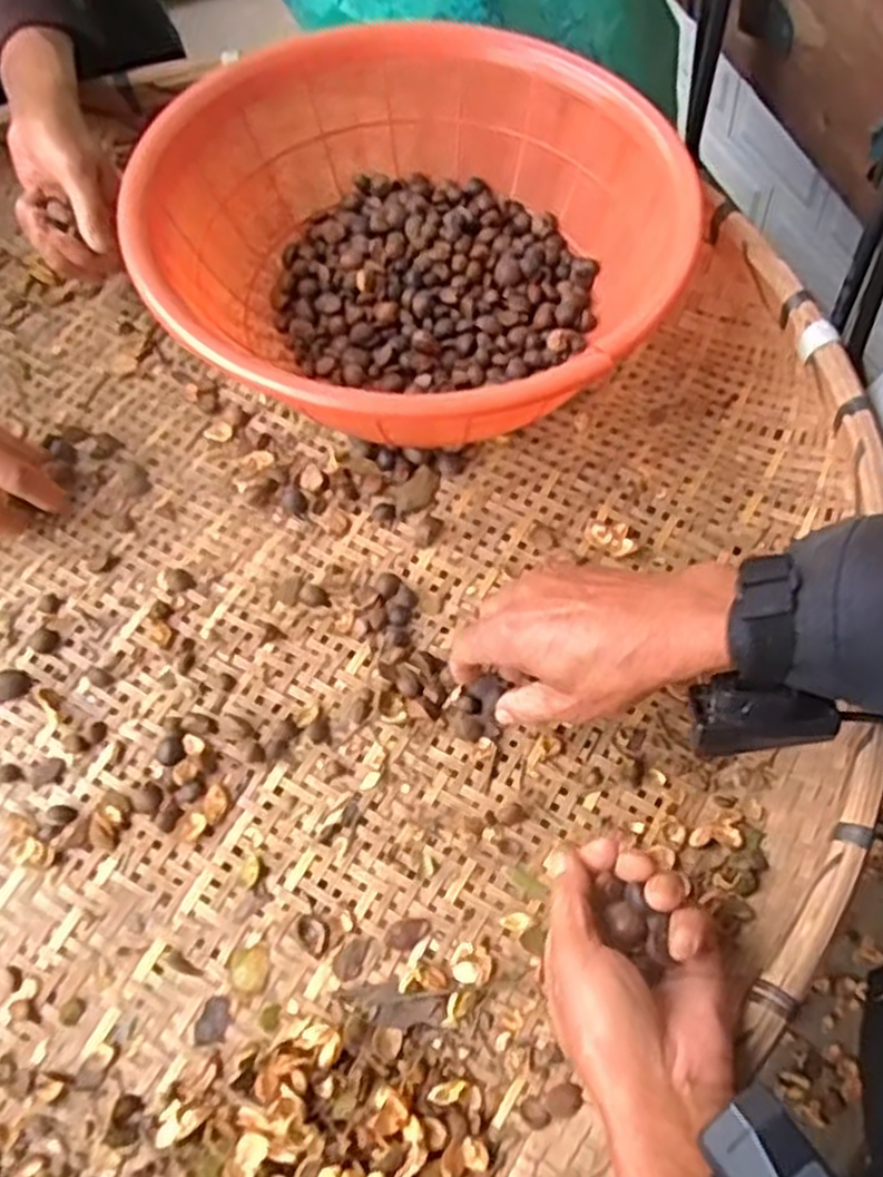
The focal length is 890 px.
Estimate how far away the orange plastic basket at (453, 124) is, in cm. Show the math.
Endpoints: (117, 227), (705, 227)
True size: about 38.8 cm
Size in the image = 705 - 117 = 588 px
Distance from the camera = focal length * true size / size in the image = 890 * 38.8 / 588 = 58.7 cm
